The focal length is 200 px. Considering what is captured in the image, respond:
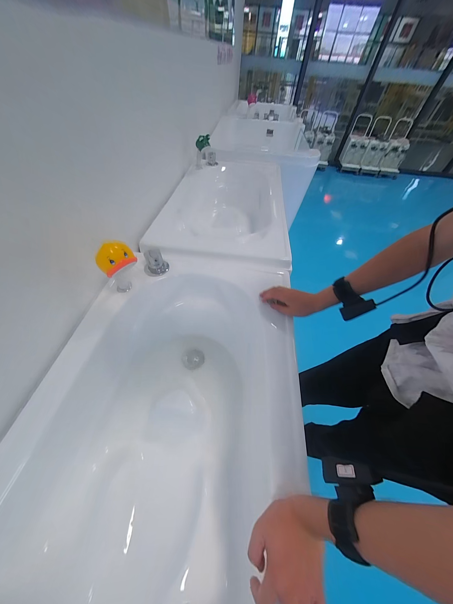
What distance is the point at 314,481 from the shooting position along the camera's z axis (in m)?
0.474

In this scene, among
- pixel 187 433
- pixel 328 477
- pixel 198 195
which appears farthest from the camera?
pixel 198 195

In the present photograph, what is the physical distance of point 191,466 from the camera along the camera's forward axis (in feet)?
1.698

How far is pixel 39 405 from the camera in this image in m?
0.467

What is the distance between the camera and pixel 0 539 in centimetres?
33.6

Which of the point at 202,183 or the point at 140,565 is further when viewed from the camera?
the point at 202,183

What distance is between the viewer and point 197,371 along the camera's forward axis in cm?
67.0

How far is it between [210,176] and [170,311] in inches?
38.94

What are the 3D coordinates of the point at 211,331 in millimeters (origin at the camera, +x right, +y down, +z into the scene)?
(-55, 105, 707)

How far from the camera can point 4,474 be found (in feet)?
1.270

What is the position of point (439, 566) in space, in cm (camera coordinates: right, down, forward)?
(18.8, 23.4, 17.6)

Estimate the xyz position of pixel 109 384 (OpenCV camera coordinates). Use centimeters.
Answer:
(-33.6, 23.7, 57.3)

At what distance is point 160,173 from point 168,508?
160.9 centimetres

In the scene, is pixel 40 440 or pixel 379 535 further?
pixel 40 440

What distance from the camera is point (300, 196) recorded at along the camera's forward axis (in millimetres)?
1581

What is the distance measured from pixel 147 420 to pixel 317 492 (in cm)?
45.7

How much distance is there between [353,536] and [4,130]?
175.8 cm

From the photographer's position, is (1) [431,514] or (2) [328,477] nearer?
(1) [431,514]

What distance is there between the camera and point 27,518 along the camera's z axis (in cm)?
36.7

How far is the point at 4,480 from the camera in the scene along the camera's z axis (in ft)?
1.254

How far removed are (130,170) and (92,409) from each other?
4.515 feet

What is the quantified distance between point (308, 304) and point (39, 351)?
0.922m

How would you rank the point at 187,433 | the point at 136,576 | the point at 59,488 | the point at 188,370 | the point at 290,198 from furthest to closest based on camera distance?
the point at 290,198, the point at 188,370, the point at 187,433, the point at 59,488, the point at 136,576
